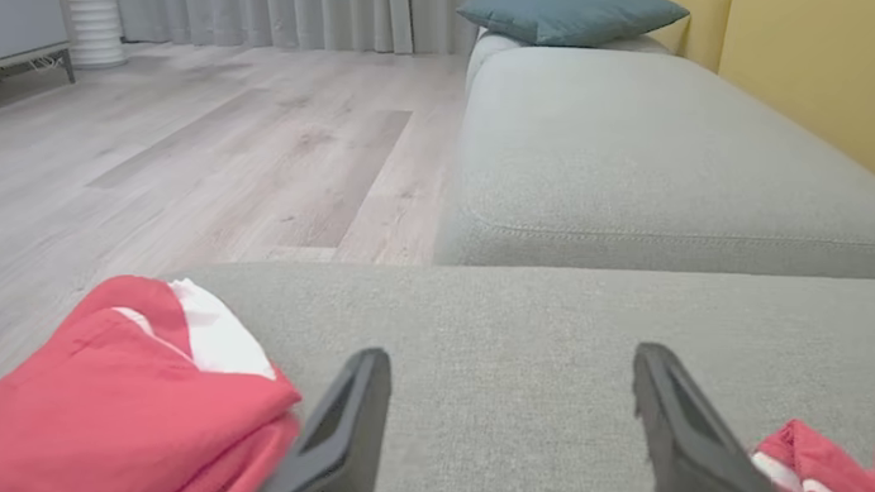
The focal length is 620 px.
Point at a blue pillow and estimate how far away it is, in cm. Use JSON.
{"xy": [578, 10], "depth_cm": 159.3}
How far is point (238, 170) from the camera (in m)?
1.72
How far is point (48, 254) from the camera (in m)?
1.24
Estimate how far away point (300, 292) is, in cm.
42.1
